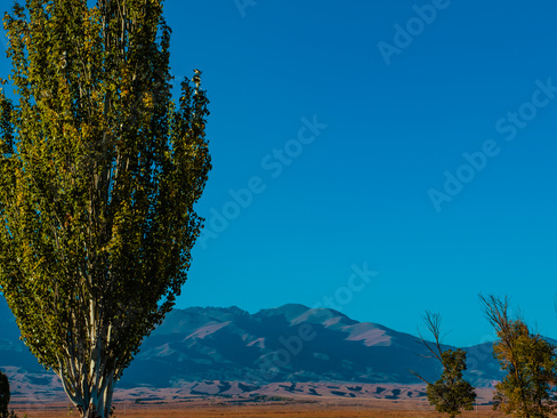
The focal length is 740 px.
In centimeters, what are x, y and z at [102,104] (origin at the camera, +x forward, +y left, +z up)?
(1956, 445, 268)

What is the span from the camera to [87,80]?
1958 centimetres

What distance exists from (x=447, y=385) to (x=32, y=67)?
4998 centimetres

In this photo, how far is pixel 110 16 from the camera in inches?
802

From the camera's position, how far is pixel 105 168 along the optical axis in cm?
1946

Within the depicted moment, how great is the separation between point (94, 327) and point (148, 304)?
1436mm

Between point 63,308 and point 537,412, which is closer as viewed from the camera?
point 63,308

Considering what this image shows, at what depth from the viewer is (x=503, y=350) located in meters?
62.3

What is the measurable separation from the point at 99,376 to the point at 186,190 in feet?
17.1

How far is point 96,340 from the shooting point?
19.6m

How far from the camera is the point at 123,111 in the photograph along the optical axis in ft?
63.8

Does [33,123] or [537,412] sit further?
[537,412]

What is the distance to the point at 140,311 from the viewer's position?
781 inches

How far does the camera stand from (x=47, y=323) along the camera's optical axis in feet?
63.4

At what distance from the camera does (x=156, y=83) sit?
20015 millimetres

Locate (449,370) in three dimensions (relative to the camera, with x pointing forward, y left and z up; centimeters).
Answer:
(6157, -1429, -1350)

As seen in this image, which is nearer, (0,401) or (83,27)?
(83,27)

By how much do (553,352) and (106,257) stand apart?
164ft

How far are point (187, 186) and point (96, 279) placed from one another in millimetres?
3227

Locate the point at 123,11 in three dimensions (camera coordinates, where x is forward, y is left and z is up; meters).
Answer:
(20.28, 4.08, 5.27)

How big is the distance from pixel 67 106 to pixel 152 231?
12.2 feet
